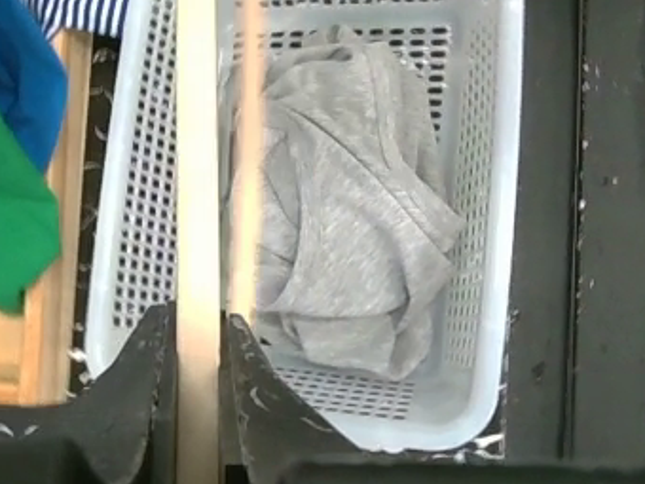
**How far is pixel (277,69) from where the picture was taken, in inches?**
It's about 21.8 in away.

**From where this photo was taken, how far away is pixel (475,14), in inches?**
20.8 in or so.

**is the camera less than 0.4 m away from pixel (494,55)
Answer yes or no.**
no

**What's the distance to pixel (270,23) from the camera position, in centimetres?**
Roughly 60.0 cm.

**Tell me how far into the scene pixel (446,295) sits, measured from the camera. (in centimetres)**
I'd say 51.7 cm.

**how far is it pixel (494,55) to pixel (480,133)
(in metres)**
approx 0.050 m

